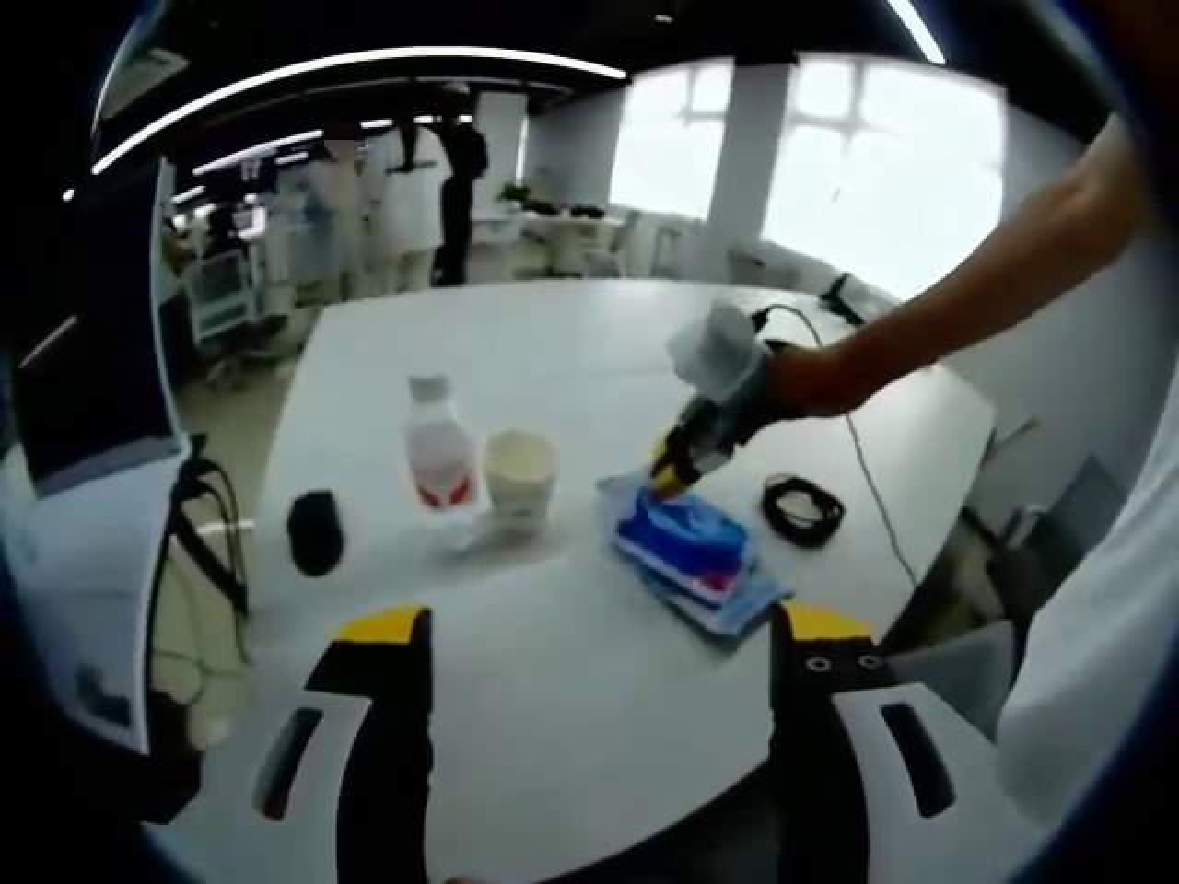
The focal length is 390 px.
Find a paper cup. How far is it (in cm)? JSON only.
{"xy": [520, 479], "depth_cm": 32.0}
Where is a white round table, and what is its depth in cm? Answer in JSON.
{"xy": [553, 700], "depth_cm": 24.6}
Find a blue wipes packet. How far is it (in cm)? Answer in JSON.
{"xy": [686, 549], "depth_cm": 34.8}
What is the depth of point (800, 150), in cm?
207.7
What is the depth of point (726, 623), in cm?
29.9
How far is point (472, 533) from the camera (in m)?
0.364
